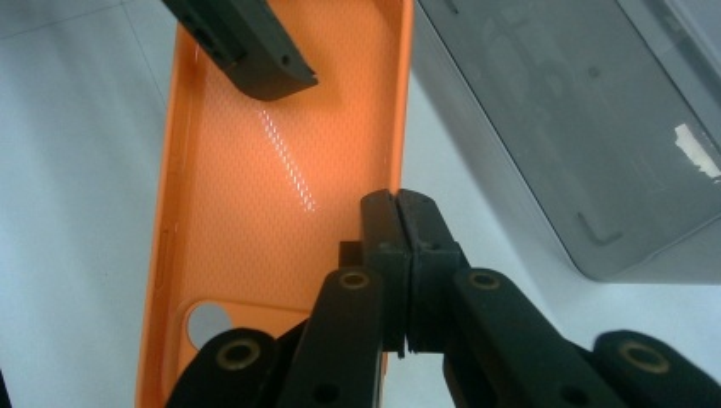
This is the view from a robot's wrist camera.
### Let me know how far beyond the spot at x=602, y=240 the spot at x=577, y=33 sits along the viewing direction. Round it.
3 centimetres

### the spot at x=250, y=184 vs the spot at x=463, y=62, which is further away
the spot at x=463, y=62

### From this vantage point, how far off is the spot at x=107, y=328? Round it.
17 centimetres

